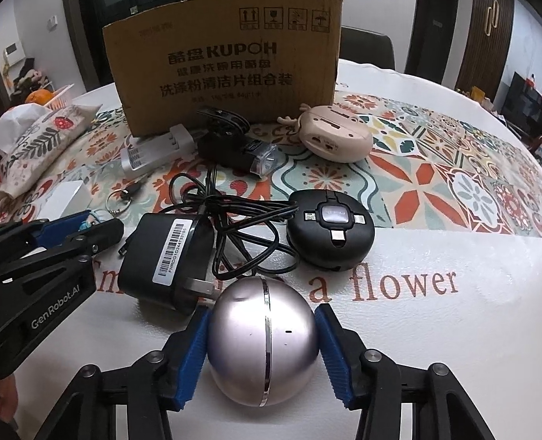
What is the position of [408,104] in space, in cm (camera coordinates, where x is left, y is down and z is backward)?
(-24.2, -21.2, -34.3)

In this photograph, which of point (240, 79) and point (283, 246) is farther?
point (240, 79)

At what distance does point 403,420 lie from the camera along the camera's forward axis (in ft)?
0.263

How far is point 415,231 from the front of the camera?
0.525 ft

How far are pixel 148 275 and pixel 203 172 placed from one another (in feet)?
0.380

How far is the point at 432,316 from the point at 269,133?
0.714ft

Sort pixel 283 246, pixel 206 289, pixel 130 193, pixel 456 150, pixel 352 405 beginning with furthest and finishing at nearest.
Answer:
pixel 456 150, pixel 130 193, pixel 283 246, pixel 206 289, pixel 352 405

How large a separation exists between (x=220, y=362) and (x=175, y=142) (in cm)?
21.4

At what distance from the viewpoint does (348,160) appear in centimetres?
18.9

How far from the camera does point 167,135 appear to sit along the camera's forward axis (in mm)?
232

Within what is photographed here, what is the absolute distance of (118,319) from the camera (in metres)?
0.116

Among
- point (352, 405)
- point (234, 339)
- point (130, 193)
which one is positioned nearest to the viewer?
point (352, 405)

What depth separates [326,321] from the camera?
95mm

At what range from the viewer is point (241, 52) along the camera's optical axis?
7.13 inches

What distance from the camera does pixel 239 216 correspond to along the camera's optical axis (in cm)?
16.4

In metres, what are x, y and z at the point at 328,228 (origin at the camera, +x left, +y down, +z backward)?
(-0.031, 0.005, -0.128)

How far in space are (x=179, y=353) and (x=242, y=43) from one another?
23.2cm

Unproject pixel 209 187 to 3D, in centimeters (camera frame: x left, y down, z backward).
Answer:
(4.4, -2.4, -16.7)

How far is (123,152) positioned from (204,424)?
0.241m

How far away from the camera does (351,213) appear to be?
0.446ft

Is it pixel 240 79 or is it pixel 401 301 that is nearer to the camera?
pixel 401 301

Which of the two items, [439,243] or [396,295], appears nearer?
[396,295]

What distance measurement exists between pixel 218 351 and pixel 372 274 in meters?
0.102
